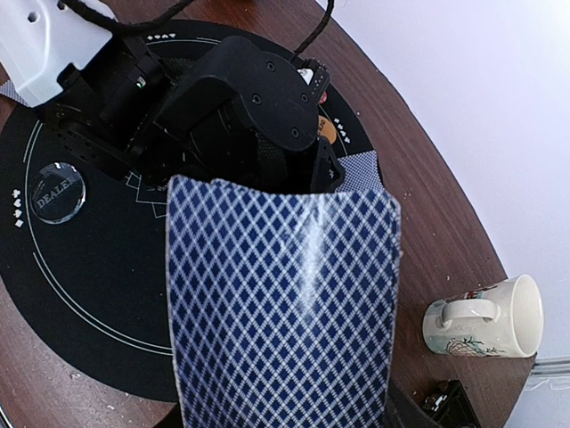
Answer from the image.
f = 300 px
the spot at (x=208, y=217) further from lens than the spot at (x=158, y=135)
no
In this picture, how far from the camera is the spot at (x=52, y=90)? Round it. Don't use digits.
twelve centimetres
the camera and the spot at (x=443, y=35) less than 70 centimetres apart?
yes
What is the direct line distance between the spot at (x=378, y=415) and the spot at (x=52, y=90)? Round it. Don't use digits.
nineteen centimetres
